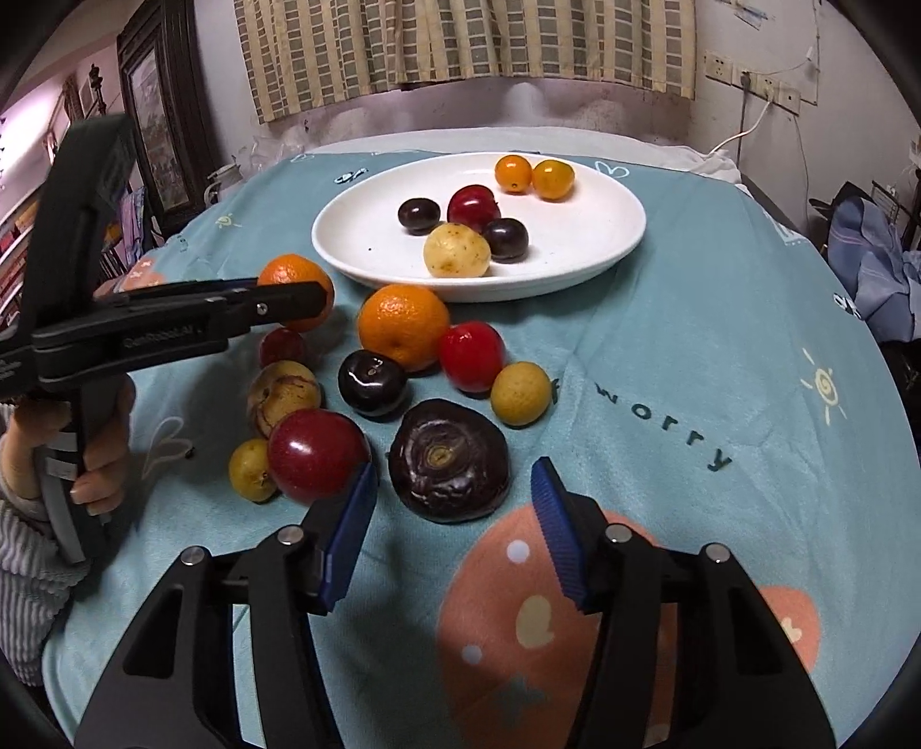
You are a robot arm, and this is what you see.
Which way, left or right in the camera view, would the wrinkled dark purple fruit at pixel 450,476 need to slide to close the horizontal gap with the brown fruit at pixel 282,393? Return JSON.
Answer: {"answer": "left"}
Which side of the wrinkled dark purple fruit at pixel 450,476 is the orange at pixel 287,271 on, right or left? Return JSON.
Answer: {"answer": "left"}
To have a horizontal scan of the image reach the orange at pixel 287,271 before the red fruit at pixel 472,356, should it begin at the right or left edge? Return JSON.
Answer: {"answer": "left"}
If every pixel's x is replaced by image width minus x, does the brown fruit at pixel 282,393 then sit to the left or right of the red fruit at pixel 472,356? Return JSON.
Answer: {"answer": "right"}
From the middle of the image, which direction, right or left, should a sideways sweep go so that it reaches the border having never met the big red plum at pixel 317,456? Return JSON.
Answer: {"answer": "right"}
